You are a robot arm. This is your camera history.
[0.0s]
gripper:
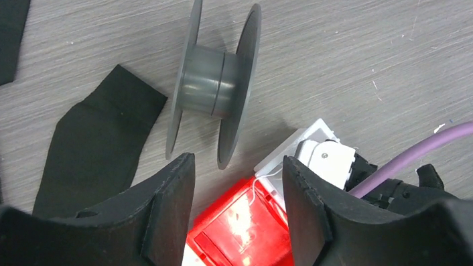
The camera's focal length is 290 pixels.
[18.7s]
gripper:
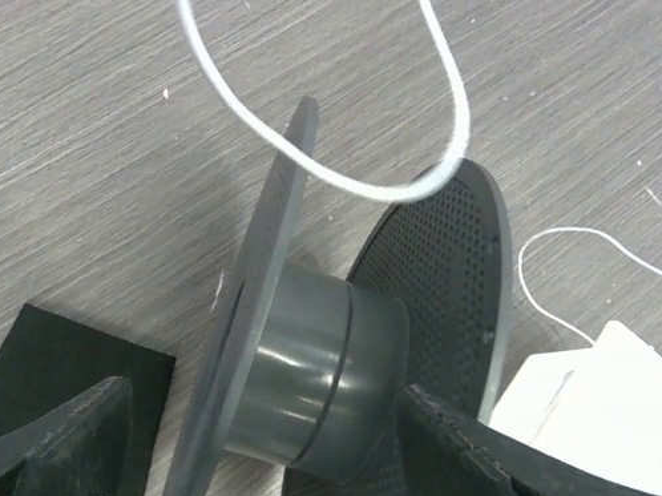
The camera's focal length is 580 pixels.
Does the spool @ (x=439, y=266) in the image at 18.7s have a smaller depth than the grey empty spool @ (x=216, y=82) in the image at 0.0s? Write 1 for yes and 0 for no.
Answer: 1
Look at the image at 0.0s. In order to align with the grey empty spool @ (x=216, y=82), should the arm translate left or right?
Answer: left
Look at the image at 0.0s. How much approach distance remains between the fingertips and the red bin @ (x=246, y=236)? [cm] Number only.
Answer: 7.4
